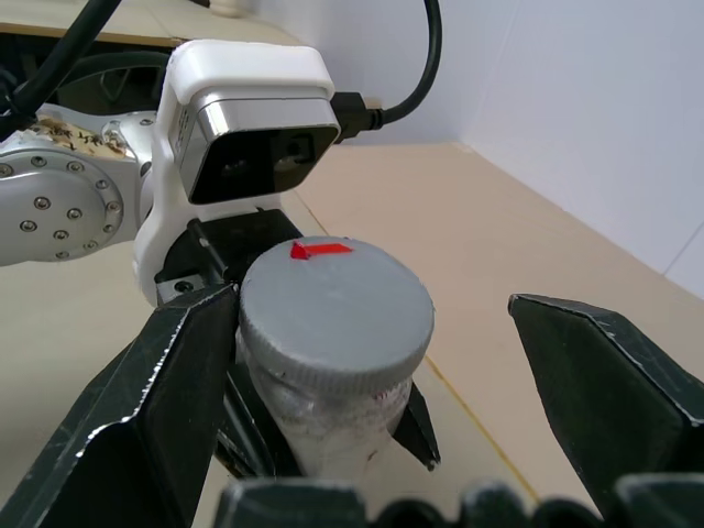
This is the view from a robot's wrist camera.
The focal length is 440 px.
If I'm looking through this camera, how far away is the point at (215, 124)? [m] 0.109
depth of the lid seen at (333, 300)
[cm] 9.9
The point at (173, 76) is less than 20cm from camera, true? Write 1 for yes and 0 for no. 1
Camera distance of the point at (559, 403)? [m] 0.083
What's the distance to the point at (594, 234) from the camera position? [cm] 66.1
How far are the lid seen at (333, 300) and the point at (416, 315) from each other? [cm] 1.9
